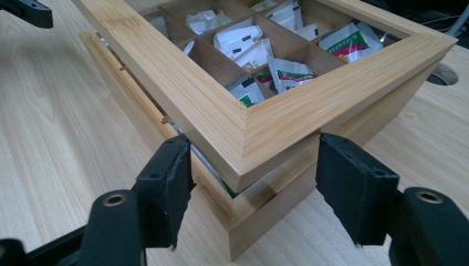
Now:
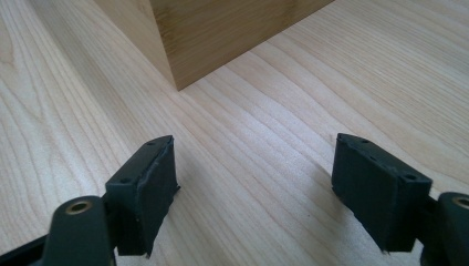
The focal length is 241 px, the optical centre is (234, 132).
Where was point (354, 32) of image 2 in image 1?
hidden
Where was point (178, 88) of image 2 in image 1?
[232, 261]
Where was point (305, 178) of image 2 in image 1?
out of view
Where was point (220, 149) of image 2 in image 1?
out of view
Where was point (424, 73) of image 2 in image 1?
hidden
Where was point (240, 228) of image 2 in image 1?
out of view
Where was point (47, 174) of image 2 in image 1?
out of view
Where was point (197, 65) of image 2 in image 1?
[247, 246]
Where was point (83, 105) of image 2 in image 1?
out of view
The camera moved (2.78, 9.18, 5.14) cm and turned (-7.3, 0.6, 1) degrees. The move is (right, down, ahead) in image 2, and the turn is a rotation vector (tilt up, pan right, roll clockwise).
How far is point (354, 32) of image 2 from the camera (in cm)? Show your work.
Same point in image 1: hidden, so can't triangulate
Depth by eye ≈ 15.3 cm
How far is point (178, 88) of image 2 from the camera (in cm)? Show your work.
Same point in image 1: (232, 261)
Lens distortion: small
Without the rotation = (232, 261) rotated by (7.3, -0.6, -1) degrees = (232, 224)
Disparity in y = 224 - 88 = 136 px
Pixels from centre = 224 - 132 = 92 px
Depth = (focal length × move down - pixels from centre × move ahead) / disparity = (241 × 9.18 - 92 × 5.14) / 136 = (2212.38 - 472.88) / 136 = 1739.5 / 136 = 12.8 cm
